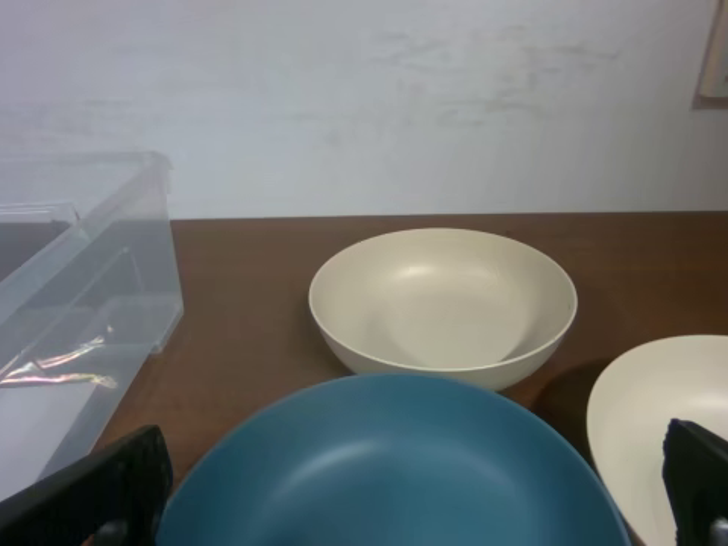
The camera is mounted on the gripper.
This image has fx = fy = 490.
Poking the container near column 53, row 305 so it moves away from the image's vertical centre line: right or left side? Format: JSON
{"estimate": "right"}
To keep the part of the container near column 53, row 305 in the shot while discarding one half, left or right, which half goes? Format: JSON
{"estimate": "right"}
